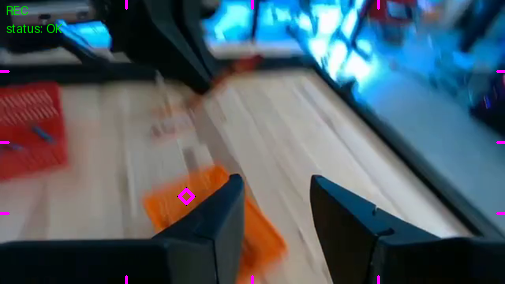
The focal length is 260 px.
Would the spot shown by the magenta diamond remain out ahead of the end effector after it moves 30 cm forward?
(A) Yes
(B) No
B
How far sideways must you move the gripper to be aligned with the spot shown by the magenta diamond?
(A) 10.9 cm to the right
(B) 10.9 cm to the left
B
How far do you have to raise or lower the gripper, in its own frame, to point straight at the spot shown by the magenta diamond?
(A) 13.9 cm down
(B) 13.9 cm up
A
